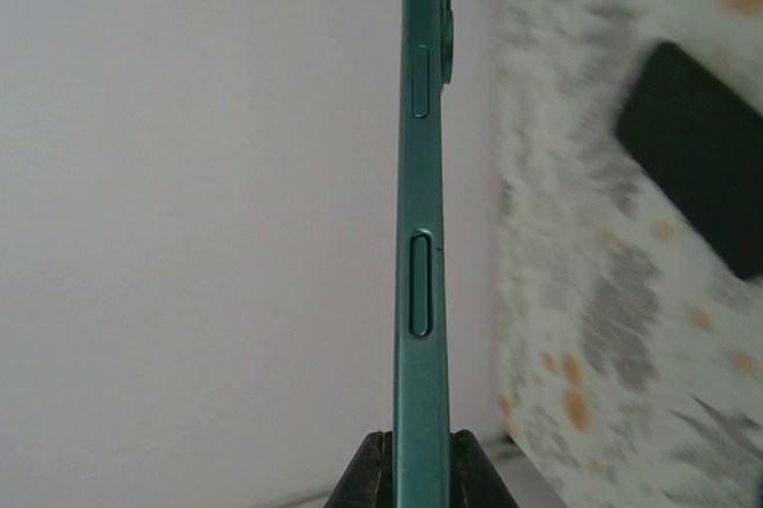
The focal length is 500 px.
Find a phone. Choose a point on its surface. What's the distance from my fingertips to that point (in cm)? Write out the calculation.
Where the fingertips would meet: pixel (419, 456), depth ~ 9.5 cm
Phone: pixel (748, 187), depth ~ 25.8 cm
Forward = object depth - fingertip depth = 25.8 - 9.5 = 16.3 cm
Right of the fingertips ~ 17.5 cm
Down from the fingertips ~ -8.0 cm
Straight-line distance = sqrt(forward**2 + right**2 + down**2) = sqrt(16.3**2 + 17.5**2 + (-8.0)**2) = 25.2 cm
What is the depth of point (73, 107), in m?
0.40
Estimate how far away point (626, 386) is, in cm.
39.3
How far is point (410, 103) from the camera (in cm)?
9.7
